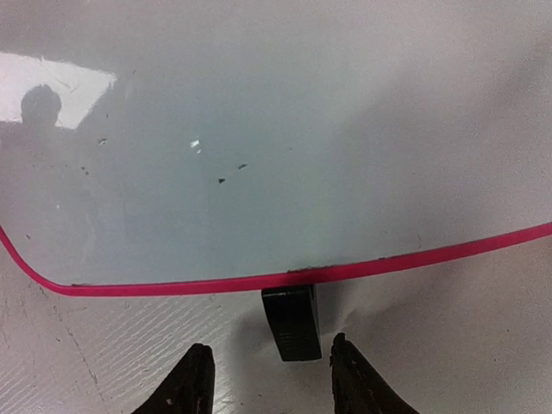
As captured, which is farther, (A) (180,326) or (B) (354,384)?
(A) (180,326)

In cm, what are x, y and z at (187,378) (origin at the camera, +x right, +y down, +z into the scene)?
(-2.2, 4.6, 7.0)

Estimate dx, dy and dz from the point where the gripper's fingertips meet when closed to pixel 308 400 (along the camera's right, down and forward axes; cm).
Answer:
(1.3, 2.6, 0.7)

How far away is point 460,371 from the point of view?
0.304 feet

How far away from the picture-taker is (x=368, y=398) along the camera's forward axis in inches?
2.43

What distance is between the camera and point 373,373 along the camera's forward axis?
70 millimetres

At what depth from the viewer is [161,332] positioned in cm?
12.1

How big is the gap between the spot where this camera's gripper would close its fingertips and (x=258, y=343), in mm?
21

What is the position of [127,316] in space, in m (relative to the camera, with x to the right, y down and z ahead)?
(-0.069, 0.053, 0.126)

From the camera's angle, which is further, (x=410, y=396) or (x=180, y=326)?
(x=180, y=326)

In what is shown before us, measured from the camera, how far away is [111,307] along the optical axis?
0.129m

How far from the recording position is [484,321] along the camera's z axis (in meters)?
0.098

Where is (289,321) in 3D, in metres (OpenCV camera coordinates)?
(0.007, 0.038, 0.093)

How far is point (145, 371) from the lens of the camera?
115 mm

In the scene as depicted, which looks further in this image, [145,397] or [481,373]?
[145,397]

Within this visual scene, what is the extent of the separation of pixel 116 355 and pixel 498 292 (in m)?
0.180

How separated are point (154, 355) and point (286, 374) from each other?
0.060 metres

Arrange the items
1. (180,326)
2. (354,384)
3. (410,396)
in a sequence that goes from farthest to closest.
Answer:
(180,326) → (410,396) → (354,384)

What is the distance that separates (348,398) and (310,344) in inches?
0.95

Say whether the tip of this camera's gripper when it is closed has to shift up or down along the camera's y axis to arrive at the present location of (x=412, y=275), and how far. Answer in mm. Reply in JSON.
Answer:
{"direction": "up", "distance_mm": 23}

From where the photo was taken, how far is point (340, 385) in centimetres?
8.6

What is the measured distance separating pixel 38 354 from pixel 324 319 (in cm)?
16.7

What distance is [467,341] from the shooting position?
0.316ft

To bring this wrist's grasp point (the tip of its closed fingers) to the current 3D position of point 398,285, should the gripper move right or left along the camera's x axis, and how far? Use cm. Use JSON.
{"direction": "right", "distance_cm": 5.1}

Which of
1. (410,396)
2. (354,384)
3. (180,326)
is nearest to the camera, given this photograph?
(354,384)
